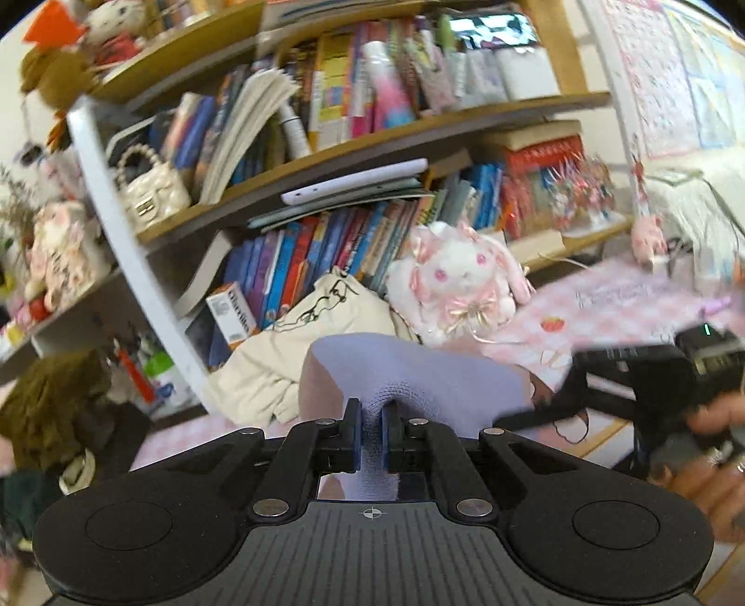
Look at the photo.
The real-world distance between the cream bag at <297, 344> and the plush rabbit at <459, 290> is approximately 260mm.
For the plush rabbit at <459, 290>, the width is 184mm.
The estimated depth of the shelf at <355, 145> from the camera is 462mm.
